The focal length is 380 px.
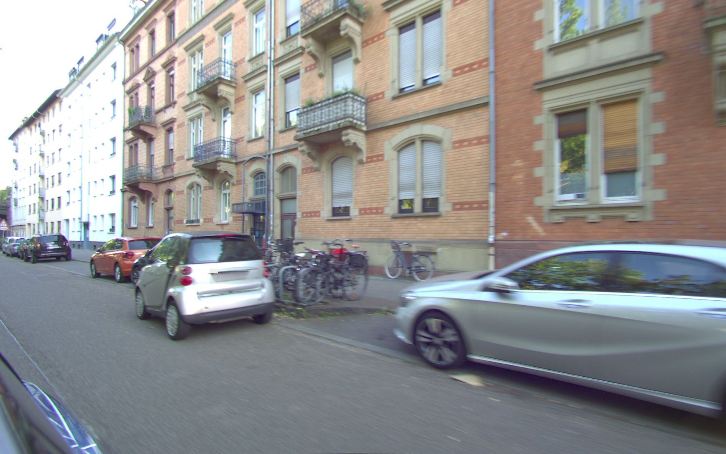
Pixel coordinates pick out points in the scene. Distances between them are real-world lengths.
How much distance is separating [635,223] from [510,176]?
2.73m

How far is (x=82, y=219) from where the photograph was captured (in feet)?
117

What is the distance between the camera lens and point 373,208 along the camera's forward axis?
1211 cm

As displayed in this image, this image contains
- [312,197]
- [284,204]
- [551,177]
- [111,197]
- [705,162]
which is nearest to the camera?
[705,162]

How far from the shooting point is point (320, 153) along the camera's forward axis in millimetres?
13839

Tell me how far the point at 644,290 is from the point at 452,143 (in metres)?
7.85

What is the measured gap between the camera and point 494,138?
31.0 feet

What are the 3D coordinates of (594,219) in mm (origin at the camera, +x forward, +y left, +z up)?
(8009, -5027, 134)

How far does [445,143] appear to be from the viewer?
10477mm

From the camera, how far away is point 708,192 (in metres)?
6.85

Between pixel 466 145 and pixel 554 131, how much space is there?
6.95 feet

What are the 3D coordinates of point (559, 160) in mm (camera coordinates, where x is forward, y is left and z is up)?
(8758, -4679, 1481)

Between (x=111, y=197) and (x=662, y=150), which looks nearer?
(x=662, y=150)

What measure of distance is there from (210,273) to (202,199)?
51.9 ft

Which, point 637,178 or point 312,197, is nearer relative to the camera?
point 637,178

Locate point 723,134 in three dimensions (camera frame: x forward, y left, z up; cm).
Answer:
(674, -653, 159)

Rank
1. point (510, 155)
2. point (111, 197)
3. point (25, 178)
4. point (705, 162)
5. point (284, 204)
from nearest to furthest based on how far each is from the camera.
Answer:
1. point (705, 162)
2. point (510, 155)
3. point (284, 204)
4. point (111, 197)
5. point (25, 178)

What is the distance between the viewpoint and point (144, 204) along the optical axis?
25.6 metres

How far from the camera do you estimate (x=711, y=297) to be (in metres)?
2.79

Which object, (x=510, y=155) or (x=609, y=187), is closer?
(x=609, y=187)

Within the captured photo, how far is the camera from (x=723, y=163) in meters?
6.73

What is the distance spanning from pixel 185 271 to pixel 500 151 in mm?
7636

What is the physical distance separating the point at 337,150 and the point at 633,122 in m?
8.49
